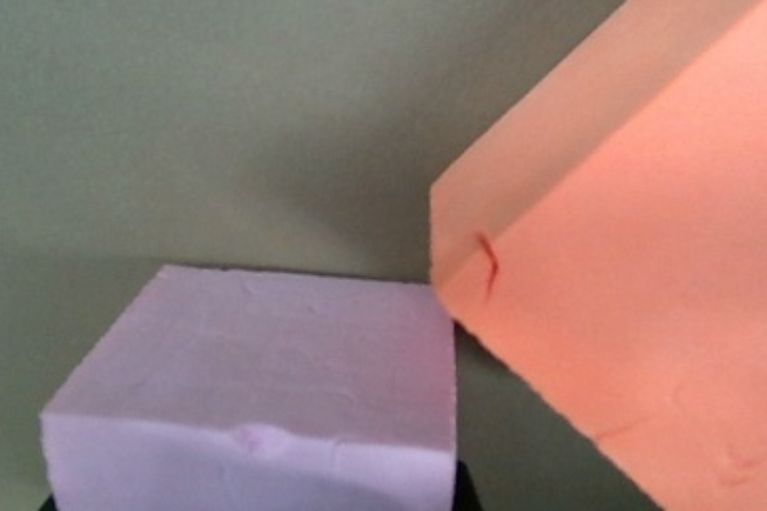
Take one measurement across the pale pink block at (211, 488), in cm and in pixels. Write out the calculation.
Actual span ≈ 6.1 cm
Edges: (53, 488), (450, 488)
Span in the image = 450 - 53 = 397 px
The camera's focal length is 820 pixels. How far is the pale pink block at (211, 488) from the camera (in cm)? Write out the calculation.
Distance from the camera = focal length * actual span / span in the image = 820 * 6.1 / 397 = 12.6 cm
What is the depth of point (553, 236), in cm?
10.6
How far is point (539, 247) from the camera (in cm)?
10.6
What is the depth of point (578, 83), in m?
0.134
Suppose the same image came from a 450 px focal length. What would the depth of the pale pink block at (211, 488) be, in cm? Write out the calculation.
Distance from the camera = focal length * actual span / span in the image = 450 * 6.1 / 397 = 6.9 cm
